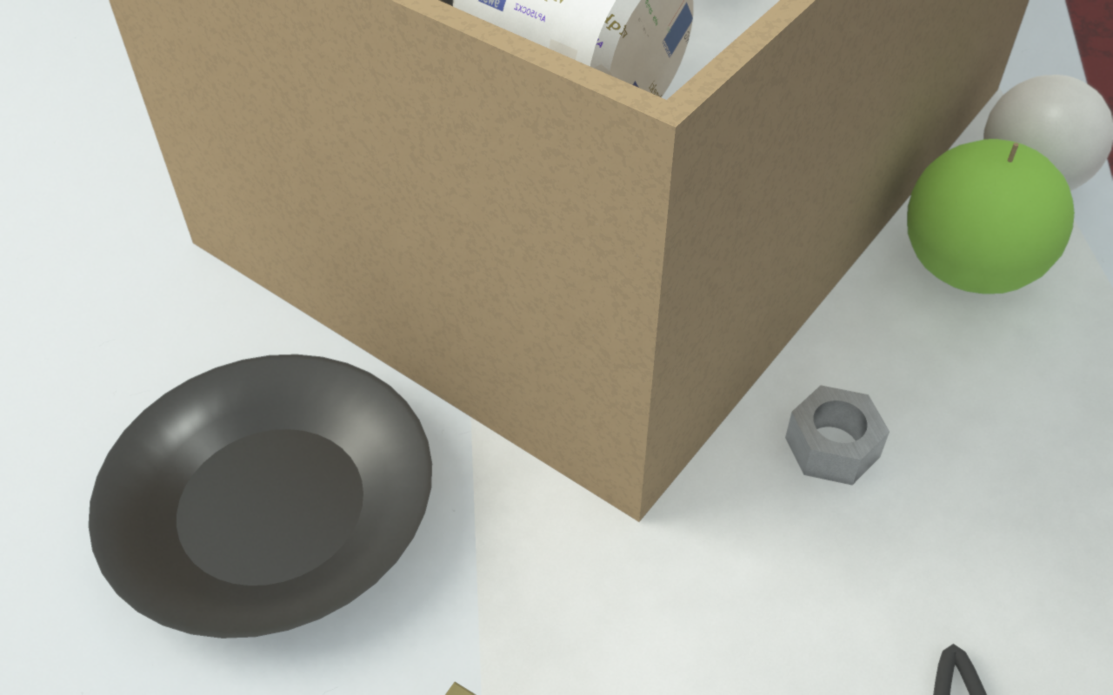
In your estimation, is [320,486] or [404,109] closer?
[404,109]

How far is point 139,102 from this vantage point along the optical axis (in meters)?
0.707

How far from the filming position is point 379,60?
1.337ft

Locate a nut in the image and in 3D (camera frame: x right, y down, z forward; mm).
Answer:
(844, 418), at (136, 33, 528)

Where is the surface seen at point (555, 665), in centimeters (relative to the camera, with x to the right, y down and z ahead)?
(-0.1, 13.0, 45.7)

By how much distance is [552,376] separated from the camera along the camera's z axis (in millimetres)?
470

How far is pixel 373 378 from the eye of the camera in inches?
20.92

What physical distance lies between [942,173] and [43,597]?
462 mm

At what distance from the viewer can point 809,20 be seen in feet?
1.261

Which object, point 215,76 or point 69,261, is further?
point 69,261

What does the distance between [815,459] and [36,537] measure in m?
0.350

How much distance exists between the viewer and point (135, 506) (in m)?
0.495

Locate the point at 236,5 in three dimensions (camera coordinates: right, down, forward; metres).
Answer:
(-0.127, -0.135, 0.444)

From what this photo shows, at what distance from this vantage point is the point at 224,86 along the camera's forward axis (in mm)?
490

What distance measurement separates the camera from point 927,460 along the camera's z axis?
523 millimetres

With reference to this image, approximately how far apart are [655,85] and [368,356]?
7.76 inches

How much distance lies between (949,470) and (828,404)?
0.063 meters

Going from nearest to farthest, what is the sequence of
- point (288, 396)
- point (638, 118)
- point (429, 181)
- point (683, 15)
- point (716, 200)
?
point (638, 118)
point (716, 200)
point (429, 181)
point (683, 15)
point (288, 396)
